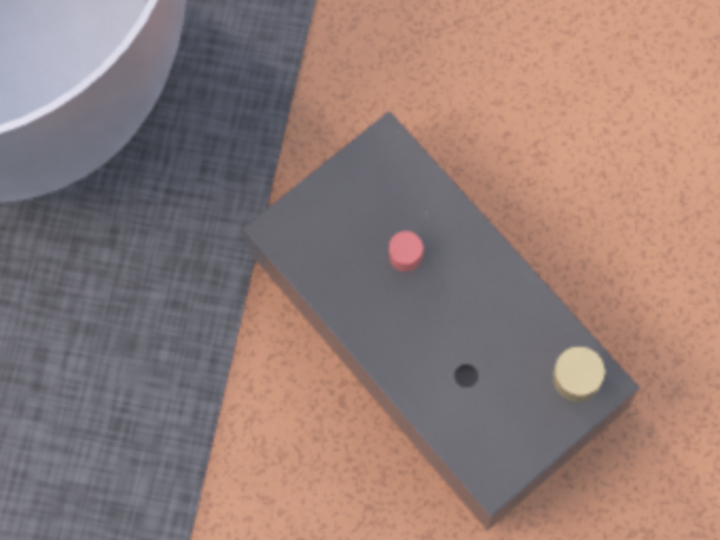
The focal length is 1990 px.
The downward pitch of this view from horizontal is 75°.
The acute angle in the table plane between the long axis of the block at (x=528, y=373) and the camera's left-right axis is 50°.
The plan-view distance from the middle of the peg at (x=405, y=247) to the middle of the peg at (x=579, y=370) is 2.6 inches.
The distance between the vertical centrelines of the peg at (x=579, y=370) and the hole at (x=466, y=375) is 1.4 inches.
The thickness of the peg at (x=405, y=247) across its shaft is 0.4 inches.
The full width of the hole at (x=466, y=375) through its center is 0.3 inches.
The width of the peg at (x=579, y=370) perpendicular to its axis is 0.6 inches.
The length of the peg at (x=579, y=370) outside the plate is 0.4 inches.
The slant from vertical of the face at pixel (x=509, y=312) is 90°.
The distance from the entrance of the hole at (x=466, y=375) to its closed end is 0.3 inches.
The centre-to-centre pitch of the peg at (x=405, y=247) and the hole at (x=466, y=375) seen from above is 1.7 inches.
